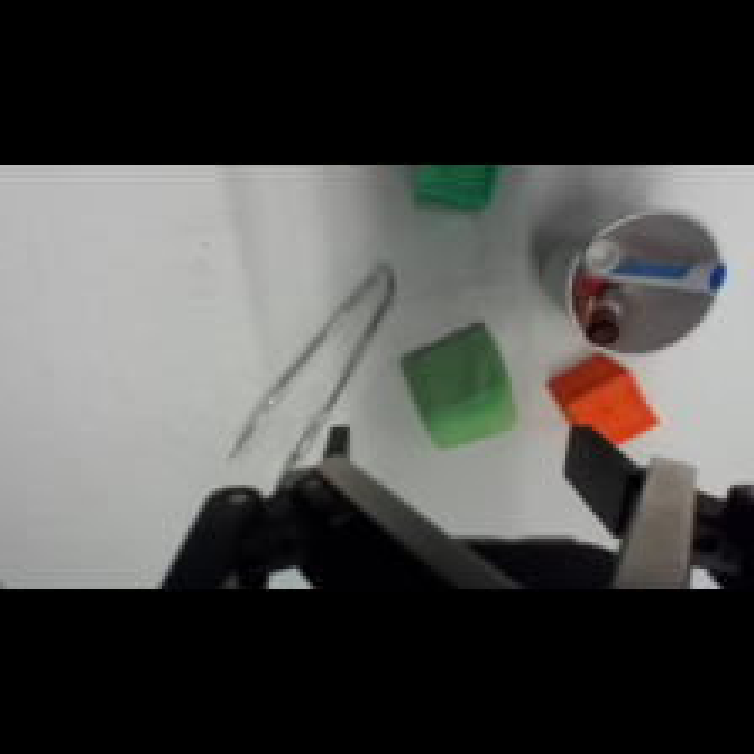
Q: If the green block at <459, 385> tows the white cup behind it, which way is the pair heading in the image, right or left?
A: left
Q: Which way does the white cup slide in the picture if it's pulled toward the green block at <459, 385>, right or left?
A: left
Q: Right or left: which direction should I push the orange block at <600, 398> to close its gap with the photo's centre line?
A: left
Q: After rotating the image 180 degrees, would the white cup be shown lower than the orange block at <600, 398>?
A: yes
